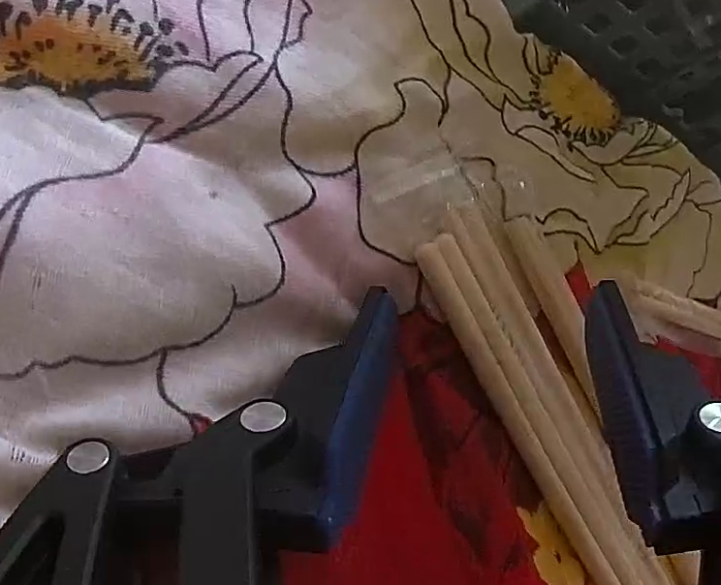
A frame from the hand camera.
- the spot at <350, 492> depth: 83 millimetres
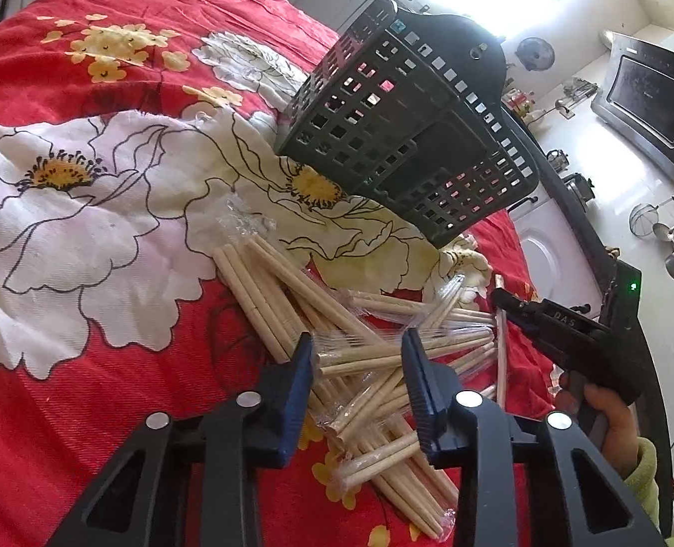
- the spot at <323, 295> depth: 147 millimetres
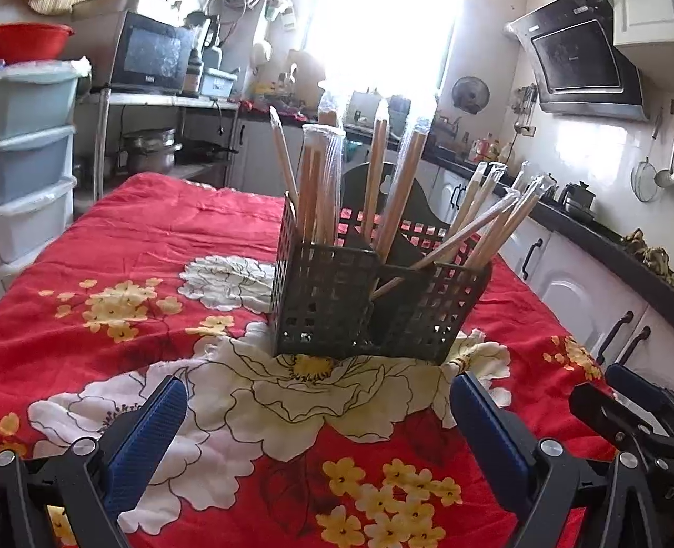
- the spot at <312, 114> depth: 2189 millimetres
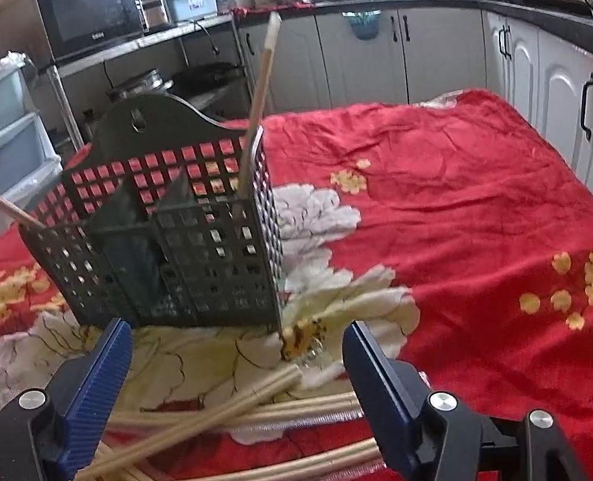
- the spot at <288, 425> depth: 193 millimetres
